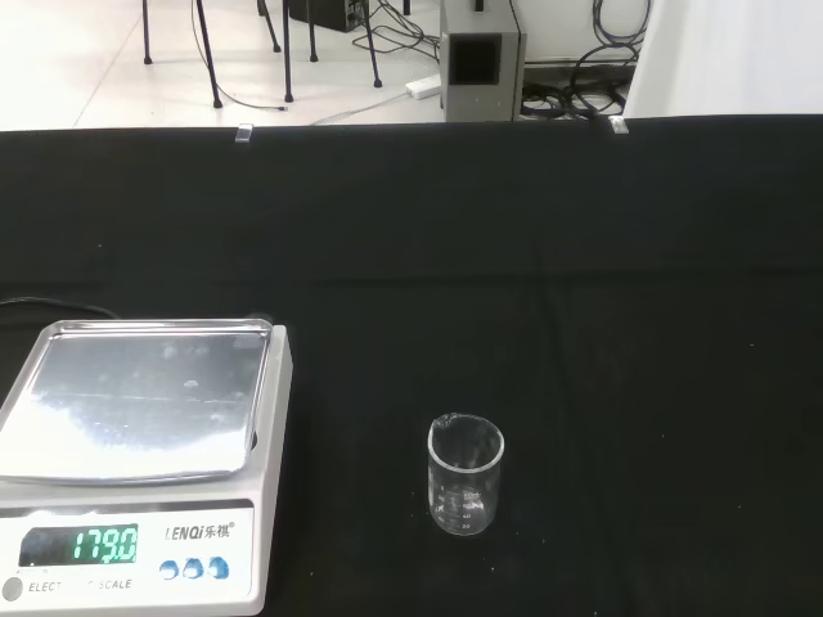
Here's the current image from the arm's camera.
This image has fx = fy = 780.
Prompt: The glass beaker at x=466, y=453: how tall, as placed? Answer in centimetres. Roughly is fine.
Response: 7 centimeters

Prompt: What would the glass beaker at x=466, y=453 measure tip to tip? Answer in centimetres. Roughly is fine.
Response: 9 centimeters

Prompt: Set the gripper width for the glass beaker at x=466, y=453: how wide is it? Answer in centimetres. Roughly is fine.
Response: 5 centimeters

